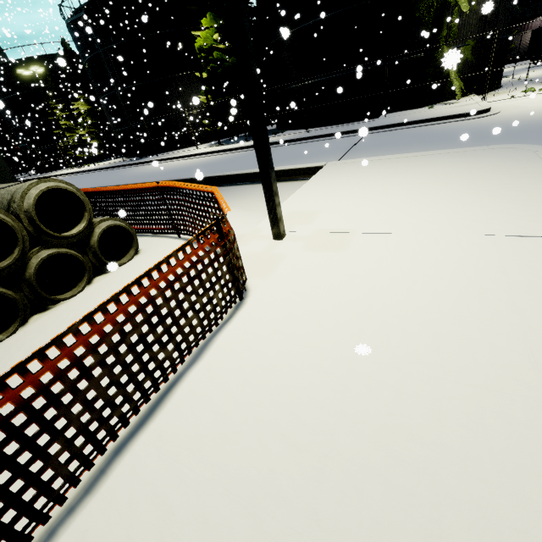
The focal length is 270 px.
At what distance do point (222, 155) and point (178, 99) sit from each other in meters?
12.8

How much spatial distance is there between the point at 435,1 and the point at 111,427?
23166 millimetres

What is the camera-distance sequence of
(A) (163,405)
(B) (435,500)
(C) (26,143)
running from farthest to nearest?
(C) (26,143) → (A) (163,405) → (B) (435,500)

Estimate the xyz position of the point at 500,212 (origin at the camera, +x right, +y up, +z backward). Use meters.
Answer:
(3.45, 0.88, -4.06)

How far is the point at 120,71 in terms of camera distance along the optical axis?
25.1 meters

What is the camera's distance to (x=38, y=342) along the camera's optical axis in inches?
148

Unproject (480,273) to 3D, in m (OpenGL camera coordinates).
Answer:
(2.32, -0.03, -2.99)

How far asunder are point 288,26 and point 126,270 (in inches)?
855

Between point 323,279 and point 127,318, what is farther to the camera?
point 323,279

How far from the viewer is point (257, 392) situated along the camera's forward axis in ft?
7.46

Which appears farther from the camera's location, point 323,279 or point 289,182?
point 289,182

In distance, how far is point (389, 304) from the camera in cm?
286

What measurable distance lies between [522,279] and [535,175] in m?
3.64

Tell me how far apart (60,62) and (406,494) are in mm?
9973

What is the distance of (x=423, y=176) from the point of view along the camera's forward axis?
19.9 feet

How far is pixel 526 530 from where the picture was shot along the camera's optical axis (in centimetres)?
133

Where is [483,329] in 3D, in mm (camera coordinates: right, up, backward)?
(1859, -508, -2375)

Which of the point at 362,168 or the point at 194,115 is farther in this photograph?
the point at 194,115

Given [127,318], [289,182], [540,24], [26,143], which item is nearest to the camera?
[127,318]

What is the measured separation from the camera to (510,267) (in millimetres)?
2998

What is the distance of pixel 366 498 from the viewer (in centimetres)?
156

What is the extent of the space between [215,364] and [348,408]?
127 centimetres

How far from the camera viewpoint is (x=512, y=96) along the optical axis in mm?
14570
